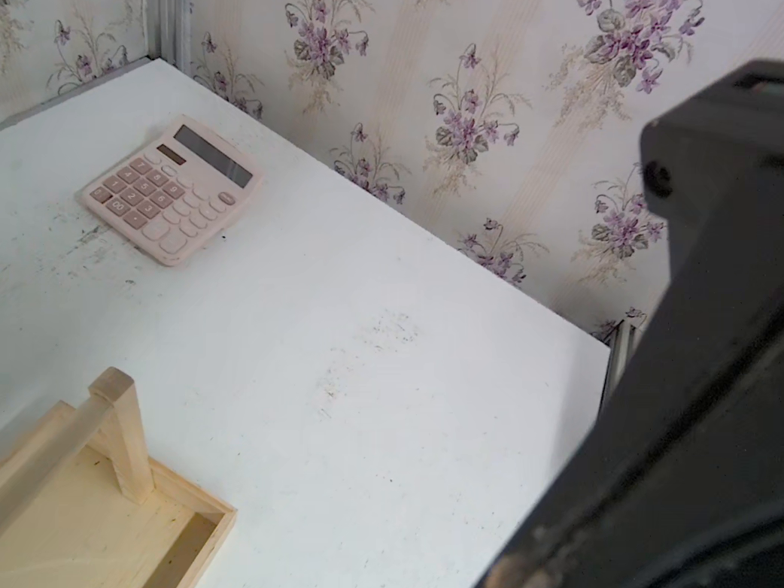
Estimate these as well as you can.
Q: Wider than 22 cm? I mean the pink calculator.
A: no
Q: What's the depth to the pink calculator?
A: approximately 53.5 cm
